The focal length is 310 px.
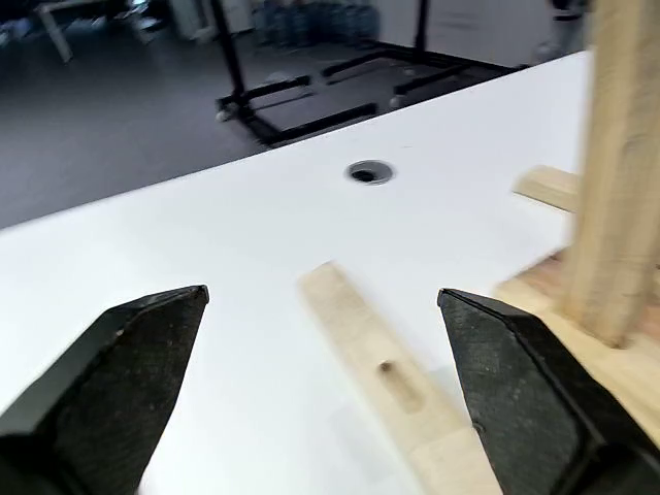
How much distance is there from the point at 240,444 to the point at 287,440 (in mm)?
27

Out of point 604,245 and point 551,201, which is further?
point 551,201

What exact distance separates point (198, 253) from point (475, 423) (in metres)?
0.294

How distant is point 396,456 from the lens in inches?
6.98

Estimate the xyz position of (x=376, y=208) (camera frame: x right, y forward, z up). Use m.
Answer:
(0.051, 0.341, 0.067)

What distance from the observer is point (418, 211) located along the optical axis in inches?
13.05

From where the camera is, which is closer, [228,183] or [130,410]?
[130,410]

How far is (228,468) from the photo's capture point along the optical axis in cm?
17.7

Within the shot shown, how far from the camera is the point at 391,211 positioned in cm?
33.5

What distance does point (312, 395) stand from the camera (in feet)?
0.667

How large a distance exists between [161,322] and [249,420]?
14.5 cm

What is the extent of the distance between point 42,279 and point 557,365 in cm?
40.0

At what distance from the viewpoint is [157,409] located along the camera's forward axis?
2.85 inches

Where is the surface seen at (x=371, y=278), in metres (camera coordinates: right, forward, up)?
(0.036, 0.271, -0.008)

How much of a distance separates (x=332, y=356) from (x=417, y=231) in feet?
0.516

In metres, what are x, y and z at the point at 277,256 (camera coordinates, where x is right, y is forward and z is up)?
(-0.050, 0.301, 0.013)

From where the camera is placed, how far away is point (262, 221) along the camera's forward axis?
341 mm

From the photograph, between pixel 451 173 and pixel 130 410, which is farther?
pixel 451 173

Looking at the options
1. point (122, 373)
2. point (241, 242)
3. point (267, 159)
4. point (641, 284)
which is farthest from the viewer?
point (267, 159)

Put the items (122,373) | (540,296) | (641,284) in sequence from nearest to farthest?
(122,373), (641,284), (540,296)

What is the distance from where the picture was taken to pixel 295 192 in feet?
1.229

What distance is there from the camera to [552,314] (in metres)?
0.210

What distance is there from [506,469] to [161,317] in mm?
82
